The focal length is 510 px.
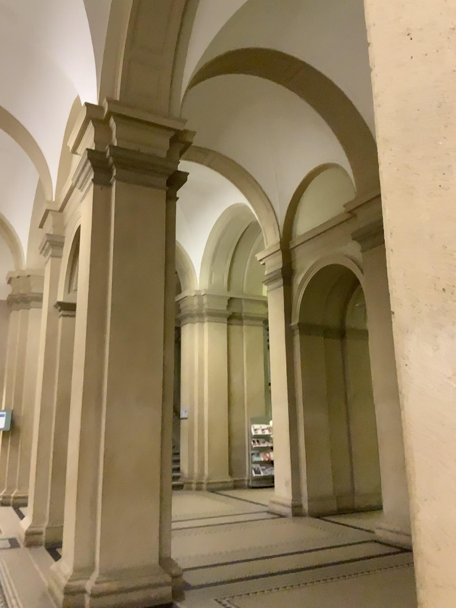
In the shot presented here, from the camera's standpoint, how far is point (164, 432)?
4.91 meters

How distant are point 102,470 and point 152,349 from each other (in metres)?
1.17

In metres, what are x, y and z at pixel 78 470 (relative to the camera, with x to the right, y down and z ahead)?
(-1.34, 1.56, 4.57)

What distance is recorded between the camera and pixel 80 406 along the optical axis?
15.5ft

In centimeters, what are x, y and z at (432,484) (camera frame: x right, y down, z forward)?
(49, 44, 120)

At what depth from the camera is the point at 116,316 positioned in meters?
4.87

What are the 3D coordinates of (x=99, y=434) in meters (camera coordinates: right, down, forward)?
(-1.16, 1.25, 4.62)

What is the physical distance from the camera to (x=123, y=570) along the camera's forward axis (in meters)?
4.40

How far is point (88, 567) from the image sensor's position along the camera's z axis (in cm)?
436

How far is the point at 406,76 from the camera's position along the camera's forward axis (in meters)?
1.41

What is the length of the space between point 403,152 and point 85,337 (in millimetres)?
4044

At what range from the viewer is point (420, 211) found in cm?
131

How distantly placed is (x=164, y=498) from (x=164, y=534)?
316 millimetres

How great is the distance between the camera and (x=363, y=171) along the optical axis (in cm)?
193

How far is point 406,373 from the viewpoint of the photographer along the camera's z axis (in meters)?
1.32

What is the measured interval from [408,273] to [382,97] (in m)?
0.55
